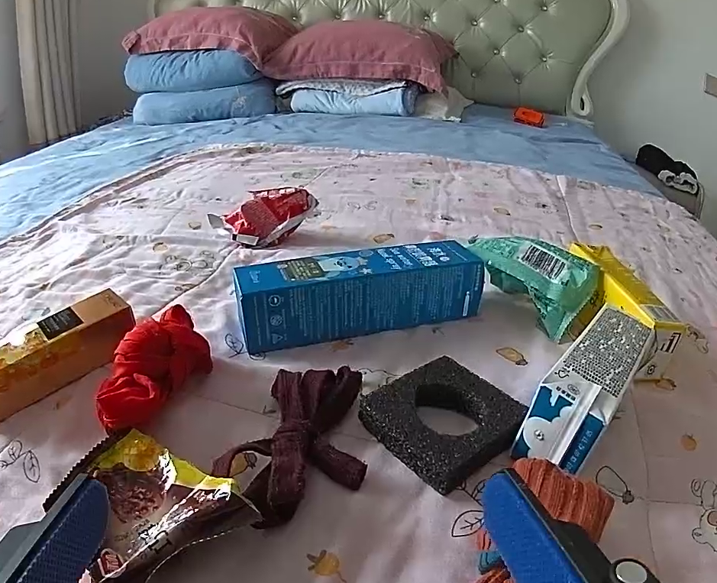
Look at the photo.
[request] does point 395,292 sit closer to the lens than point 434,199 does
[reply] yes
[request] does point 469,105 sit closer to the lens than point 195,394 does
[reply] no
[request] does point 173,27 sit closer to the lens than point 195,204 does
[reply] no
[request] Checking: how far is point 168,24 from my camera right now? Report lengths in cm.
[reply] roughly 150.2 cm
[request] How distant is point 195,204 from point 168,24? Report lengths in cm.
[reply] roughly 139.1 cm
